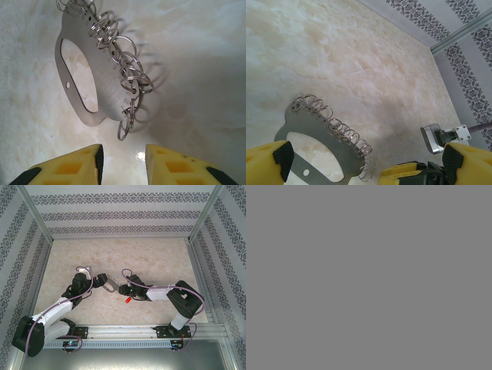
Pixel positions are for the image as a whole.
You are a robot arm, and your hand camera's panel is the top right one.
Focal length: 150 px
Check if the spot at pixel 274,78 is closer to camera than the spot at pixel 290,49. yes
Is the spot at pixel 268,101 or the spot at pixel 285,145 the nearer one? The spot at pixel 285,145, it seems.
Where along the depth axis is the spot at pixel 281,148, counting from the camera? Approximately 0.083m.
How far into the scene is the spot at pixel 270,60, counting from the camera? Its depth is about 0.224m.
